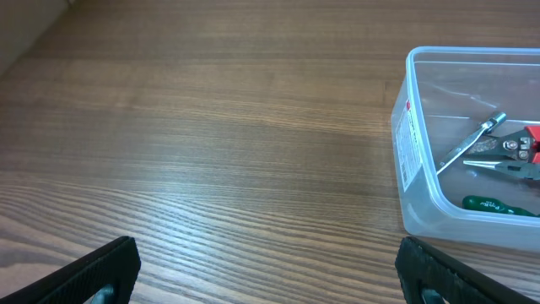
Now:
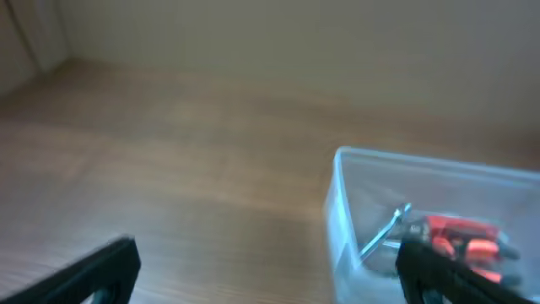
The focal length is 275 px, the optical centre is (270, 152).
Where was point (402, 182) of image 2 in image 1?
[498, 84]
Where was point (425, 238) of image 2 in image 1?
[523, 155]
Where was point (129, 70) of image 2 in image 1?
out of view
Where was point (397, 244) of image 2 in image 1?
[483, 161]
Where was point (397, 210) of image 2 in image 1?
[486, 122]
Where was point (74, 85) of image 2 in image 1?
[104, 11]
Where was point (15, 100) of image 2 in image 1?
[55, 35]
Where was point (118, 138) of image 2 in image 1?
[156, 64]
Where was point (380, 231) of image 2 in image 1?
[461, 147]
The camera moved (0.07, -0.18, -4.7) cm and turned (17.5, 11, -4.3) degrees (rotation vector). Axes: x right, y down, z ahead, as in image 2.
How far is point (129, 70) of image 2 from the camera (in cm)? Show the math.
Same point in image 1: out of view, so can't triangulate
Estimated depth ≈ 66.3 cm
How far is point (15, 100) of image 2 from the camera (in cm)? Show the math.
Same point in image 1: (55, 35)
Lens distortion: small
Without the rotation = (55, 35) rotated by (-17.5, -11, 4.3) degrees = (-10, 95)
Parallax in x = -10 − 15 = -25 px
Pixels from centre = -10 − 270 = -280 px
Depth = (focal length × move right − pixels from centre × move ahead) / parallax = (275 × 0.07 − (-280) × (-4.7)) / (-25) = (19.25 − 1316) / (-25) = -1296.75 / (-25) = 51.9 cm
